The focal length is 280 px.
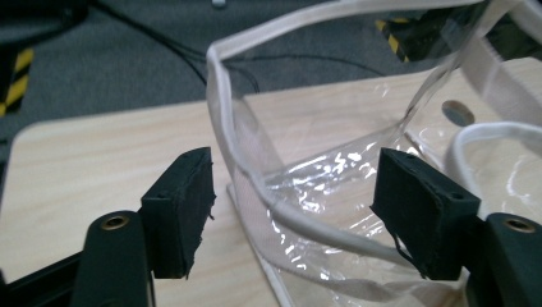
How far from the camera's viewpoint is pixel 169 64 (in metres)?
1.245

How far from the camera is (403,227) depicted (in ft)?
0.285

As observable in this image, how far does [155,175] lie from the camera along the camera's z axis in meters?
0.293

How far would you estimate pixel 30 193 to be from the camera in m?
0.268

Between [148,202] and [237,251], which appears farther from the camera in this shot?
[237,251]

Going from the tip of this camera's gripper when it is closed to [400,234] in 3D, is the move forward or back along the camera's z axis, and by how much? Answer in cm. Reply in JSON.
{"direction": "back", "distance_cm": 2.5}

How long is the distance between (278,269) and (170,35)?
1.377 meters

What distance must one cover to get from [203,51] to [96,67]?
1.525ft

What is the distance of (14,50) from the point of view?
1156mm

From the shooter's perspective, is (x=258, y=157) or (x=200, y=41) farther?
(x=200, y=41)

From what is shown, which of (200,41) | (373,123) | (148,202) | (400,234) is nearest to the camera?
(148,202)

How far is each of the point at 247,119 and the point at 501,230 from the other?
11.79 inches

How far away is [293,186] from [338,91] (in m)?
0.164

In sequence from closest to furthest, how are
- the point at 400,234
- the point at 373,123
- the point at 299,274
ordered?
the point at 400,234 < the point at 299,274 < the point at 373,123

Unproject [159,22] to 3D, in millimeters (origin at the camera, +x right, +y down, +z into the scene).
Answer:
(-561, -658, 1382)

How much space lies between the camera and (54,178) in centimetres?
27.8

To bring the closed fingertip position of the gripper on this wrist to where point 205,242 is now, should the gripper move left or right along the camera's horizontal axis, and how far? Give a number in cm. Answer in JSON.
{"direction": "left", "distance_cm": 7.3}

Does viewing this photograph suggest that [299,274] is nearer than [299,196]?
Yes

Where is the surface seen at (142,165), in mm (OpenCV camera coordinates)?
(-138, 13, 297)

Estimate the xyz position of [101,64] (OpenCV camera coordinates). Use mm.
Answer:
(-736, -387, 1197)

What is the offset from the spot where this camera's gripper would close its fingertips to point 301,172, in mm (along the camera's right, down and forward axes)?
(24, 13, 202)

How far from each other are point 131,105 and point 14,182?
0.918m

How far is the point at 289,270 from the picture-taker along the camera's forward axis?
25.4 centimetres

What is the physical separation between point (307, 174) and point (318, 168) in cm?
1.7

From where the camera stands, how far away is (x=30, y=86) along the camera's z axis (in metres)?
1.091

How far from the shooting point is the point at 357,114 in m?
0.373

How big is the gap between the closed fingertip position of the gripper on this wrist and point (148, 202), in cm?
6.0
